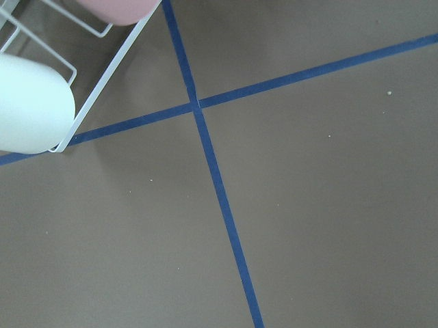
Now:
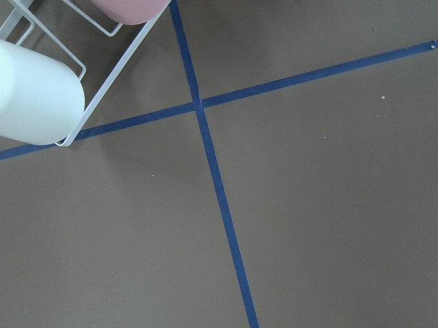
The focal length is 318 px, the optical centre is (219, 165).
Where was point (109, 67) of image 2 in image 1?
[101, 69]
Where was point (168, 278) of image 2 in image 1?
[170, 285]
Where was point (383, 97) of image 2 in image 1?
[390, 92]
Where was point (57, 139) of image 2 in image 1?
[50, 146]
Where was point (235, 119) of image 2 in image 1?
[234, 119]
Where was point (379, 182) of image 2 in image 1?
[385, 181]
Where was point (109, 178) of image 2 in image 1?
[106, 184]
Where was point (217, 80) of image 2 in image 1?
[215, 79]
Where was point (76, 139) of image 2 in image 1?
[70, 145]
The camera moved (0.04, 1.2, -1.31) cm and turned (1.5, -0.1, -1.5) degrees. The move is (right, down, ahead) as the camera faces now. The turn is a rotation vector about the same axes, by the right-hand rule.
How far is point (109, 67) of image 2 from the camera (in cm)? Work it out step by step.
Same point in image 1: (101, 69)
Lens distortion: small
Without the rotation = (101, 69) rotated by (-1.5, 0.1, 1.5) degrees = (105, 75)
Shift in y = 75 - 67 = 8 px, too small to triangulate
Estimated depth ≈ 35.3 cm
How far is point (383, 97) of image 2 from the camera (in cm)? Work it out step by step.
Same point in image 1: (390, 92)
Lens distortion: small
Without the rotation = (390, 92) rotated by (-1.5, 0.1, 1.5) degrees = (392, 105)
Shift in x = 392 - 383 = 9 px, too small to triangulate
Estimated depth ≈ 34.7 cm
